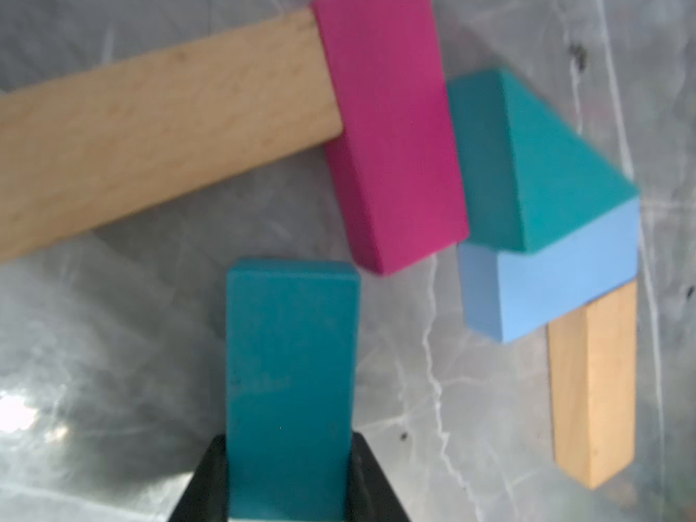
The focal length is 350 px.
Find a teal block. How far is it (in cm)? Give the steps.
Position in the image: (306, 421)
Opposite edges: (226, 388), (353, 392)
Apparent span = √((353 - 226)² + (392 - 388)²) = 127 px
True span ≈ 2.7 cm
Depth = focal length · true span / apparent span = 350 · 2.7 / 127 = 7.4 cm
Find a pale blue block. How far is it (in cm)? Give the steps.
Position in the image: (522, 290)
Opposite edges: (462, 298), (637, 253)
Apparent span = √((637 - 462)² + (298 - 253)²) = 181 px
True span ≈ 5.4 cm
Depth = focal length · true span / apparent span = 350 · 5.4 / 181 = 10.4 cm
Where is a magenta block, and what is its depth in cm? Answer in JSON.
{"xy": [393, 155], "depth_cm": 7.8}
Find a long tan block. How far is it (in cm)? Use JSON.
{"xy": [591, 338], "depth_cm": 11.0}
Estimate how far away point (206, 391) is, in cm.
8.9
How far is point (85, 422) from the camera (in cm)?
8.2
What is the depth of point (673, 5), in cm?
11.4
